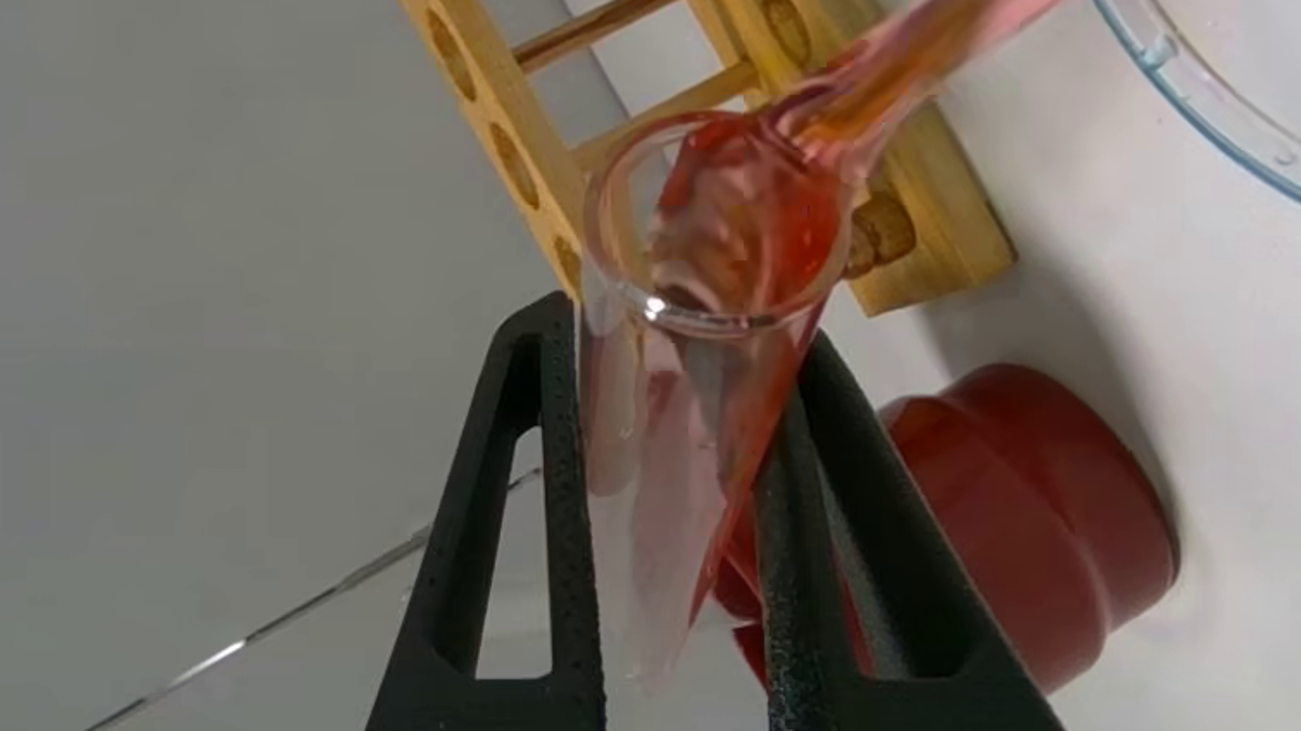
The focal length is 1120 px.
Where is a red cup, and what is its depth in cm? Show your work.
Location: (1041, 499)
Endpoints: (963, 378), (1119, 624)
Apparent size = sqrt((1119 - 963)**2 + (624 - 378)**2) = 291 px
Real size ~ 6.7 cm
Depth = focal length * real size / apparent size = 1120 * 6.7 / 291 = 25.8 cm
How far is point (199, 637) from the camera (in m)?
0.45
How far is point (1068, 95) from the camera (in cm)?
21.0
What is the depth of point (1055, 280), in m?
0.24
